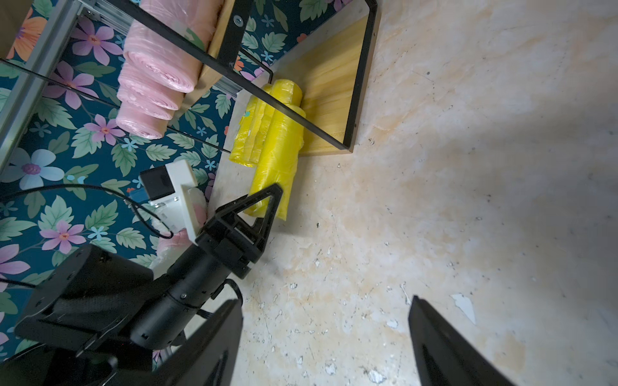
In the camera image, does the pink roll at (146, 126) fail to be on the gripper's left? no
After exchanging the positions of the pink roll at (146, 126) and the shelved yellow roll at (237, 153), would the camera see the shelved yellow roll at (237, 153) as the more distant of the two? no
